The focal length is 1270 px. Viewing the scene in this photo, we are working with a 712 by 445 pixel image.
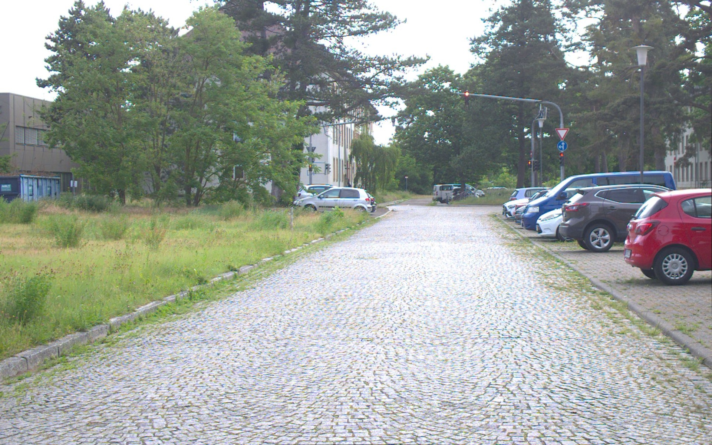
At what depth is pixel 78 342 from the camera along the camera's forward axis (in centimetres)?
1262

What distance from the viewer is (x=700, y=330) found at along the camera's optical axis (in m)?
13.4

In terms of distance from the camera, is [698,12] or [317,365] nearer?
[317,365]

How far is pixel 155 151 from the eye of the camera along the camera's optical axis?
58156mm

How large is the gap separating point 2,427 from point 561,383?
13.7ft

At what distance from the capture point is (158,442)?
25.3 feet

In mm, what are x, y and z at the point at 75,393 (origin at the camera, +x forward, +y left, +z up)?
(9796, 2146, -1341)

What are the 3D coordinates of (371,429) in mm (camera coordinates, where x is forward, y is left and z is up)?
(8025, -111, -1325)

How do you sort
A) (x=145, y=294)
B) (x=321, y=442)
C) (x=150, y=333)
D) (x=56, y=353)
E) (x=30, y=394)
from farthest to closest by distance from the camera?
(x=145, y=294) → (x=150, y=333) → (x=56, y=353) → (x=30, y=394) → (x=321, y=442)

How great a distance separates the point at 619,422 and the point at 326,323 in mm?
5964

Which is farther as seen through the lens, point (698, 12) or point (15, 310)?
point (698, 12)

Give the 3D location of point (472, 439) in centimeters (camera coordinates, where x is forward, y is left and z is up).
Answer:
(772, -72, -133)

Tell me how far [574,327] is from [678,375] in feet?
9.21

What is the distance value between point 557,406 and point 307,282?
11.5 m

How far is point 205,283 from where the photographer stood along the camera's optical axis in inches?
771

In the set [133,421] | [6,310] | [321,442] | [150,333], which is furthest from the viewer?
[150,333]

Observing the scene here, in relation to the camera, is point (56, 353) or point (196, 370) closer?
point (196, 370)

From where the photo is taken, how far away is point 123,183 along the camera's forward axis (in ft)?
203

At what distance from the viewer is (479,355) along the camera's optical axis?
448 inches

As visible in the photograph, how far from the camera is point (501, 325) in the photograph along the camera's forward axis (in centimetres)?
1346

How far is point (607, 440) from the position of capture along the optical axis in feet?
25.5

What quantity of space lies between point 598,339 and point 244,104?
47.8 meters

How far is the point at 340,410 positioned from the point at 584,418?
1627mm
